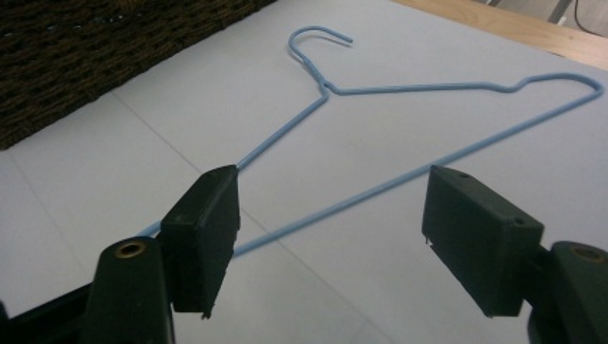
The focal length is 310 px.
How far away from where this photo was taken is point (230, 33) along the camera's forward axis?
337mm

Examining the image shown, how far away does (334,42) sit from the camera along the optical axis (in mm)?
317

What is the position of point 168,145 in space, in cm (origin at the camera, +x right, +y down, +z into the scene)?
(-10.6, -2.0, 24.4)

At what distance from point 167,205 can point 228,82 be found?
0.132 m

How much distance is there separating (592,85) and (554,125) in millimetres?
65

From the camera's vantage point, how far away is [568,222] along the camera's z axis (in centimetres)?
18.8

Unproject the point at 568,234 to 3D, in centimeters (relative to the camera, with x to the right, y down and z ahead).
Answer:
(15.7, 3.7, 18.3)

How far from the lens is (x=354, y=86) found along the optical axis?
0.274 meters

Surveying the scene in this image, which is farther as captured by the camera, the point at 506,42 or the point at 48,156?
the point at 506,42

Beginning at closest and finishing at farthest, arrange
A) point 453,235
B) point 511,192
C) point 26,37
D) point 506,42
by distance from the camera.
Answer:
point 453,235
point 511,192
point 26,37
point 506,42

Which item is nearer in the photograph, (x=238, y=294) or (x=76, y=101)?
(x=238, y=294)

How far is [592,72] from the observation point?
0.878 feet

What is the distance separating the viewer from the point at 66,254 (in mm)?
194

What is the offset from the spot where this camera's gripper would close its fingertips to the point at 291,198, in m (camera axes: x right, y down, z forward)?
(-0.017, 0.012, 0.097)

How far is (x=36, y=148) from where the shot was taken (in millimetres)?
250

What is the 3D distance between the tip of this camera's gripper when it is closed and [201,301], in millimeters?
57

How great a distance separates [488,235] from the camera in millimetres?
74

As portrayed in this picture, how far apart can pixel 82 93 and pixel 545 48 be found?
0.455 metres

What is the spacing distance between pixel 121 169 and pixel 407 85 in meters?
0.243

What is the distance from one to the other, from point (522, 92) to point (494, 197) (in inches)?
9.22

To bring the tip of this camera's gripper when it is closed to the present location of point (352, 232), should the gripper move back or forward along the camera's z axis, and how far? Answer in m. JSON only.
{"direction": "forward", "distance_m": 0.080}

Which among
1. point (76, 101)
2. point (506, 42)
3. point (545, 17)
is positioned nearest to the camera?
point (76, 101)

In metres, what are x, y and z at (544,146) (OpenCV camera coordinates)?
(0.174, -0.018, 0.223)

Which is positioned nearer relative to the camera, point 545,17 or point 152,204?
point 152,204

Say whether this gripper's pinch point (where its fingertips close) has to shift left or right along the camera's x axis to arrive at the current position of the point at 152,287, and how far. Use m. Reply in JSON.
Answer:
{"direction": "left", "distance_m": 0.036}

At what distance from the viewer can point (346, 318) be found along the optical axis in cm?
16.4

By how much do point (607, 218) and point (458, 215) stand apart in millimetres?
175
